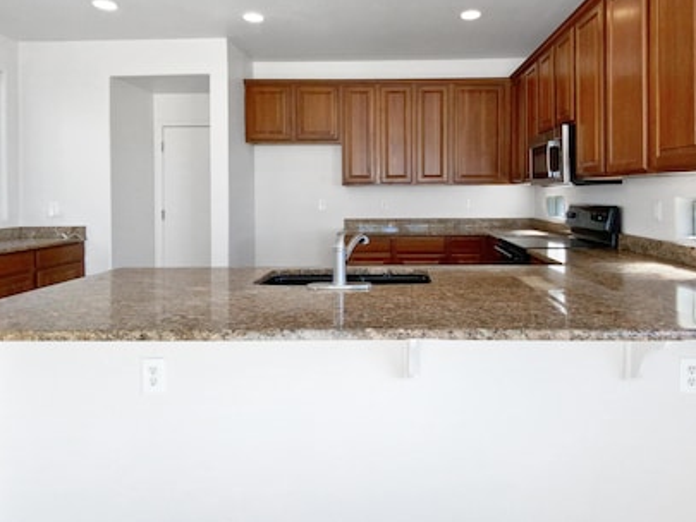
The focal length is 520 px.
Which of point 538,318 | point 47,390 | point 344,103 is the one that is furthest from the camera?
point 344,103

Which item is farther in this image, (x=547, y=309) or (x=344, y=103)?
(x=344, y=103)

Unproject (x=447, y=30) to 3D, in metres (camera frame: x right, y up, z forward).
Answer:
(0.79, 1.82, 3.91)

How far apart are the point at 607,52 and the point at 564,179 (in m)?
0.88

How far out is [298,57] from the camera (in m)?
4.76

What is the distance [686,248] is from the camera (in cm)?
238

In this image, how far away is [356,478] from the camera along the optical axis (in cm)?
177

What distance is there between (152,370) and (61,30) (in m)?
3.61

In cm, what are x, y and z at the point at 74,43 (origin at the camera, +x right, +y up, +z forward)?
(-229, 185, 442)

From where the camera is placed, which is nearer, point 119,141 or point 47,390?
point 47,390

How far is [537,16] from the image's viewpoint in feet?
11.8

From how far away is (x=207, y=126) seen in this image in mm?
5336

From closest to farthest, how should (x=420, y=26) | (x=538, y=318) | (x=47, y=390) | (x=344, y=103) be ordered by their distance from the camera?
(x=538, y=318) → (x=47, y=390) → (x=420, y=26) → (x=344, y=103)

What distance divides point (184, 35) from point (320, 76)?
4.21ft

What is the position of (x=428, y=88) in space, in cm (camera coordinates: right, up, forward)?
(75, 159, 462)

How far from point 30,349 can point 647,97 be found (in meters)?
2.52

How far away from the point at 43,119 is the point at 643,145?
461 centimetres

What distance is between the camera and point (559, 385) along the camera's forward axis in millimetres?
1684

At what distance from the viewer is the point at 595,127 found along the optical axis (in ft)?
8.61

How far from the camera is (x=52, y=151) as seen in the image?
14.9 ft

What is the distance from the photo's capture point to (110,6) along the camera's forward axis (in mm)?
3597

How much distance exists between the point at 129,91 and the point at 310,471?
4.26m
